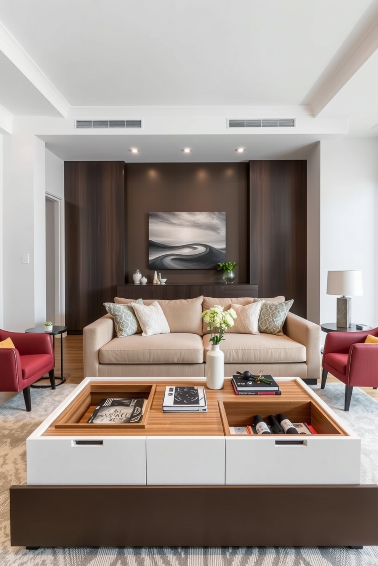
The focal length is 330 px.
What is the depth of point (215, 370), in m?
2.00
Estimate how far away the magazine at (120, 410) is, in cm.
171.8
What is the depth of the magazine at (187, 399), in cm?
177.5
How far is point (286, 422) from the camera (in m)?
1.63
